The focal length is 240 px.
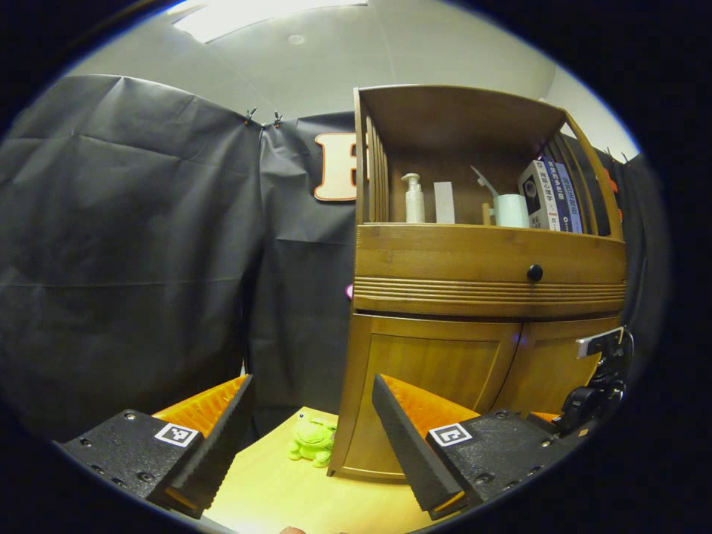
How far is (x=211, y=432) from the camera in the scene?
6.3cm

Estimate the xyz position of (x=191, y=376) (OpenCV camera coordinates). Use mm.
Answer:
(-382, 306, 415)

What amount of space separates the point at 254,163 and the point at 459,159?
750 millimetres

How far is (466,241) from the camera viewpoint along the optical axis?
0.325m

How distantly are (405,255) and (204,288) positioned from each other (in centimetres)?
45.9

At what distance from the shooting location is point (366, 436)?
364 mm

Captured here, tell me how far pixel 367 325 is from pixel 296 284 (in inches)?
17.19

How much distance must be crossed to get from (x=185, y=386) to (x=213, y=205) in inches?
21.57

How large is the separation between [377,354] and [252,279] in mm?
479

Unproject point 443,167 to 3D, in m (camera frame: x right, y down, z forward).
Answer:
(0.304, -0.368, 0.690)

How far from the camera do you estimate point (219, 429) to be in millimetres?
67

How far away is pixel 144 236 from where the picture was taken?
1.115 feet

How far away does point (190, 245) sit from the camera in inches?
17.86

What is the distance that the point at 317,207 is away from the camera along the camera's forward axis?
794 millimetres

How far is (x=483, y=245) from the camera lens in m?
0.317

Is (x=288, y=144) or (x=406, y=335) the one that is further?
(x=288, y=144)

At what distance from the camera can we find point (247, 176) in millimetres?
723

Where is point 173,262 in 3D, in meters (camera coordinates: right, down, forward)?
(-0.394, -0.013, 0.407)

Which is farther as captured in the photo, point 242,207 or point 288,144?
point 288,144

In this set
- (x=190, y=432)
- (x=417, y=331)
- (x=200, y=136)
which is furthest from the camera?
(x=200, y=136)

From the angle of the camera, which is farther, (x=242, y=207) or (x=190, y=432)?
(x=242, y=207)

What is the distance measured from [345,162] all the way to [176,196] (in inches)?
24.69

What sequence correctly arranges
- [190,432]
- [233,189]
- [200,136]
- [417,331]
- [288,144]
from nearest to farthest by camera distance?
[190,432] → [417,331] → [200,136] → [233,189] → [288,144]
